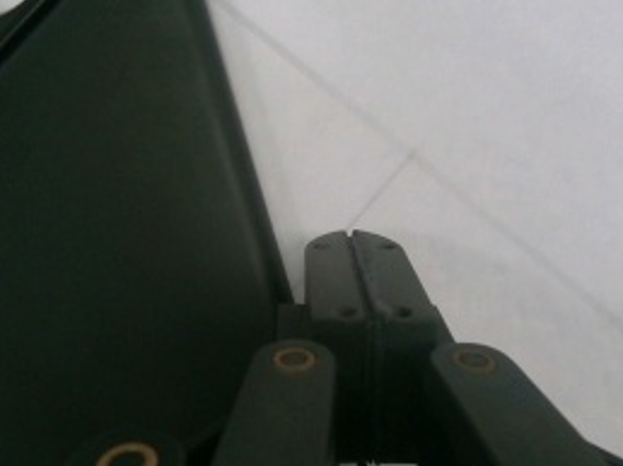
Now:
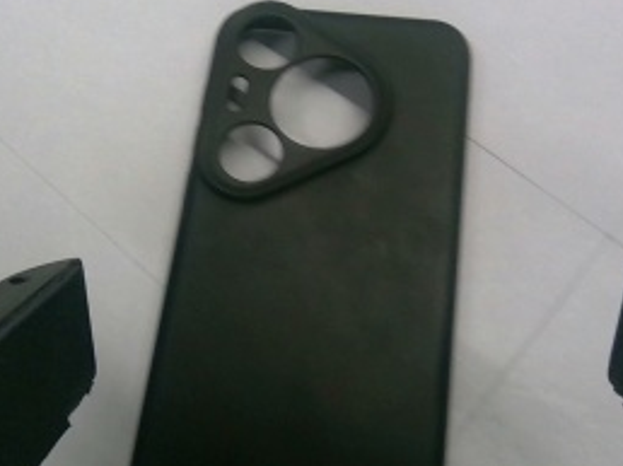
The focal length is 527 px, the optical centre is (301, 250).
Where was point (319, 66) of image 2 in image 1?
out of view
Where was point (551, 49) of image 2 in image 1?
out of view
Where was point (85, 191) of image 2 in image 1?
out of view
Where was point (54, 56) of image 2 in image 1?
out of view
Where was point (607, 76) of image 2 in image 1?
out of view
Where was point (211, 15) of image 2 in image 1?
out of view
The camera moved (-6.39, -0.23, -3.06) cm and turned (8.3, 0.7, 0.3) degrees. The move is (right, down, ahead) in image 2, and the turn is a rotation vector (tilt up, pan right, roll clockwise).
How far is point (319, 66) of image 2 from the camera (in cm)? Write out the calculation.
Match in image 1: out of view, so can't triangulate
Depth by eye ~ 16.5 cm
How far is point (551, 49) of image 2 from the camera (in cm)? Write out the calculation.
Match in image 1: out of view, so can't triangulate
Depth by eye ~ 16.3 cm
